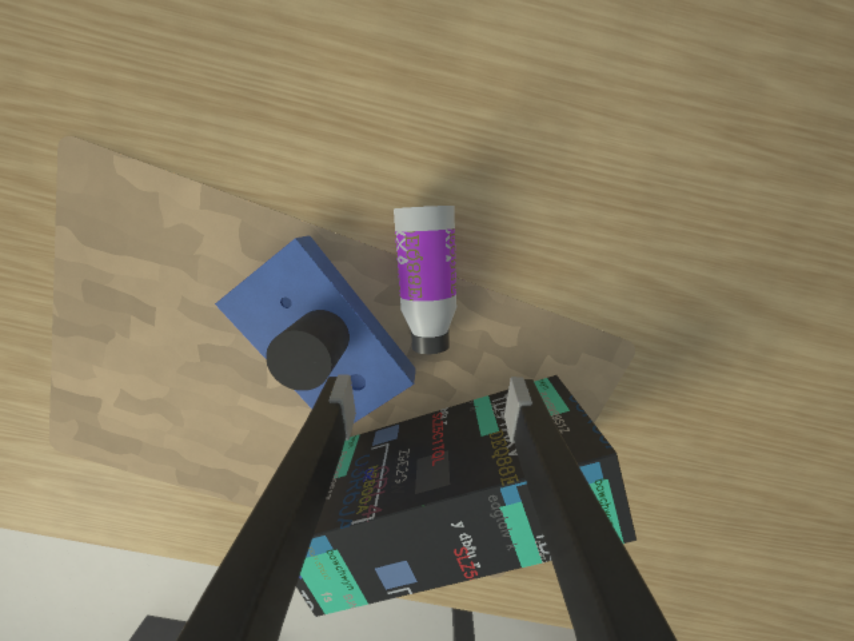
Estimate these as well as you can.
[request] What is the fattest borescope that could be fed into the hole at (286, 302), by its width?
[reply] Around 0.8 cm.
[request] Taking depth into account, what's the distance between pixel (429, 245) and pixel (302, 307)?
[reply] Around 10.6 cm.
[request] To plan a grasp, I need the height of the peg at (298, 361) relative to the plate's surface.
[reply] Around 4.8 cm.
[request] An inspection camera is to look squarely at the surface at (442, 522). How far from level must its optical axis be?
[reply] Around 90°.
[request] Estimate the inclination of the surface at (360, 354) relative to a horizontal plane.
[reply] Around 0°.
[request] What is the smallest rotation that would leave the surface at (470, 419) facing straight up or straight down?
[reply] Around 90°.
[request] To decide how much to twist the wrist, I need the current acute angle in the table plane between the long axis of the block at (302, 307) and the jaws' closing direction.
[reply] Around 54°.
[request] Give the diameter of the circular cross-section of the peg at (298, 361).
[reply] Around 4.1 cm.
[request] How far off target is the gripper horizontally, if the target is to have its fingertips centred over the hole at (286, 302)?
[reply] Around 10.9 cm.
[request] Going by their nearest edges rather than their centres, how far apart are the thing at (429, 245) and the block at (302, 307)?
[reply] Around 1.5 cm.
